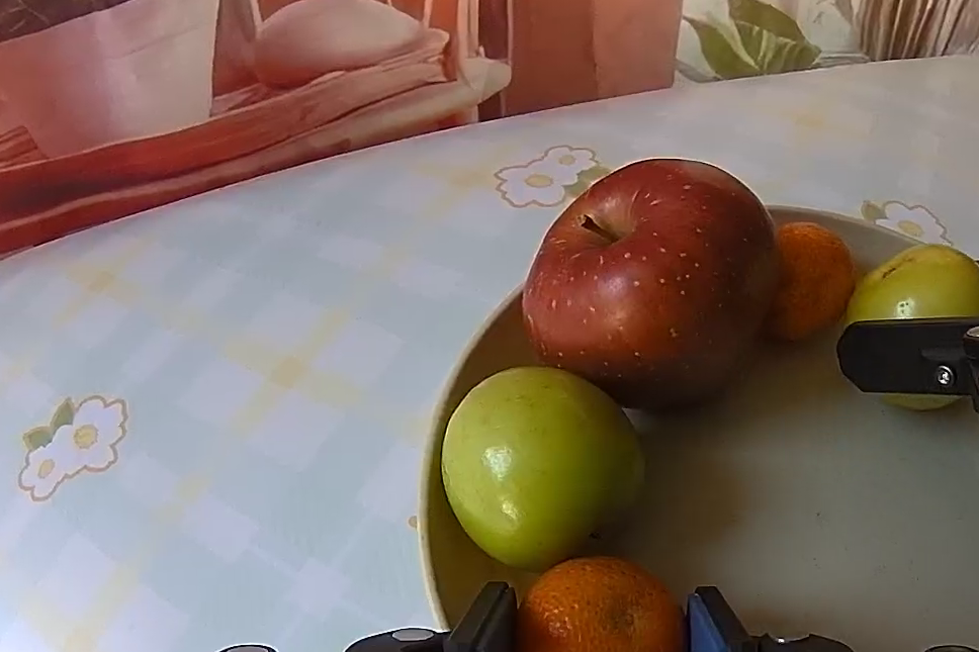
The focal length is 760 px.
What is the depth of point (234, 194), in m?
0.282
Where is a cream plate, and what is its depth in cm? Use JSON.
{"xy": [861, 522], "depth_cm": 19.5}
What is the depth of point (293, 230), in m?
0.263
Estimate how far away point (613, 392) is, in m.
0.185
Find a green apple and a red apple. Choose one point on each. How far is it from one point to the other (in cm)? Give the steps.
Green apple: at (540, 453), depth ≈ 15.9 cm
Red apple: at (647, 293), depth ≈ 17.1 cm
Gap across the image ≈ 4.3 cm
Depth gap = 17.1 - 15.9 = 1.2 cm
Distance = sqrt(gap across the image^2 + depth gap^2) = sqrt(4.3^2 + 1.2^2) = 4.5 cm
